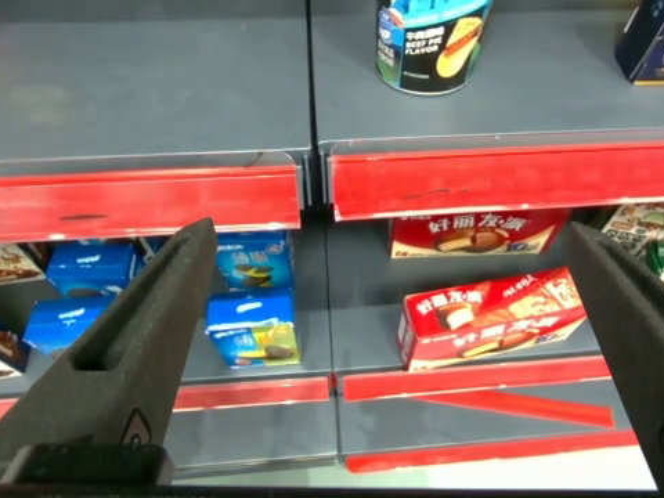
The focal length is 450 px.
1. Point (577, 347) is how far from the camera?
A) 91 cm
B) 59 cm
B) 59 cm
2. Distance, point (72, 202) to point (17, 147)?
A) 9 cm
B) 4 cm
B) 4 cm
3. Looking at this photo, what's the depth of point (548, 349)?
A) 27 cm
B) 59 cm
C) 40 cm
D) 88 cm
B) 59 cm
